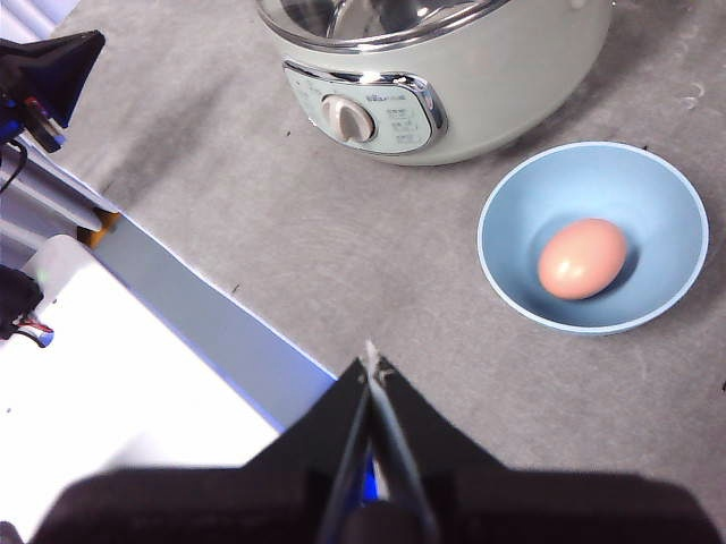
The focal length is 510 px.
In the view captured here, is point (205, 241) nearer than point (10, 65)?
No

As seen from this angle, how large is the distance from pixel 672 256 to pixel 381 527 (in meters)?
0.29

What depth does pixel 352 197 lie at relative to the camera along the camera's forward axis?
43.0cm

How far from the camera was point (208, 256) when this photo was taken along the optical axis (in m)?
0.46

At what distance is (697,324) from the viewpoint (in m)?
0.31

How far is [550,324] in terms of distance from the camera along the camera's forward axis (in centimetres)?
29.2

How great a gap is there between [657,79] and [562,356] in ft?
0.72

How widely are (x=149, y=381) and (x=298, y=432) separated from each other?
1.287ft

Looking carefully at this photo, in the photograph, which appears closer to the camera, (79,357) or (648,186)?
(648,186)

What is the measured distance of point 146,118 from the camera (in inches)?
22.41

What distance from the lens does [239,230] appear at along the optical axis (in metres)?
0.46

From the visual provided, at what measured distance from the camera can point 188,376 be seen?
1.388 ft

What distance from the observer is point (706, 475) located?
0.28 m

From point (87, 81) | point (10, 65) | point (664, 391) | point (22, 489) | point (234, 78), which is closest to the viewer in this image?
point (664, 391)

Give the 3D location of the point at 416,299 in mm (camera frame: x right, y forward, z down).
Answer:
(33, 373, 22)

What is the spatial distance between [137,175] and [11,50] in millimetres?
165

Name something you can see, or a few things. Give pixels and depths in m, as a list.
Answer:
- egg [581, 258]: 0.305 m

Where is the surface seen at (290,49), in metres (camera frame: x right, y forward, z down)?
(-0.051, 0.322, -0.139)
